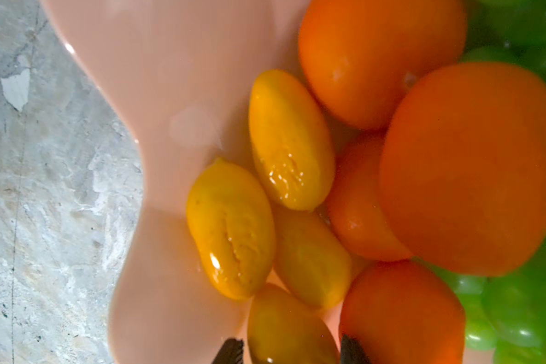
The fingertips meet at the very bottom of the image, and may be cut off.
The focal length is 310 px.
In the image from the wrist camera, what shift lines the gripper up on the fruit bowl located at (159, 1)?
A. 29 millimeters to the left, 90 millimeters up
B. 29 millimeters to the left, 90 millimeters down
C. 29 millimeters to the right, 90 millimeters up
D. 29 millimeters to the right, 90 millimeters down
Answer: A. 29 millimeters to the left, 90 millimeters up
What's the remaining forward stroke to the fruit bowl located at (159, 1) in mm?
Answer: 18 millimeters
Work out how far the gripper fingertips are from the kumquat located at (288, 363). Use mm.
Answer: 4 millimeters
